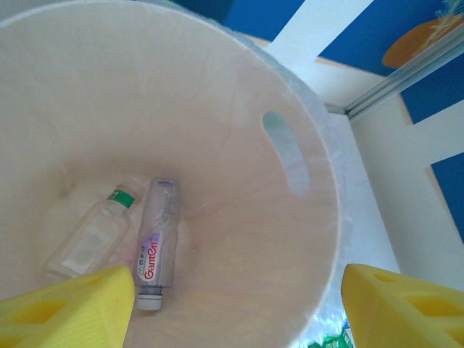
> Relative to the green-capped bottle near (90,239), is a rightward gripper move in the camera view a move away from or toward it?
away from
> Going to the green-capped bottle near (90,239) and then back again, does the gripper move leftward first, in the camera's view?
yes
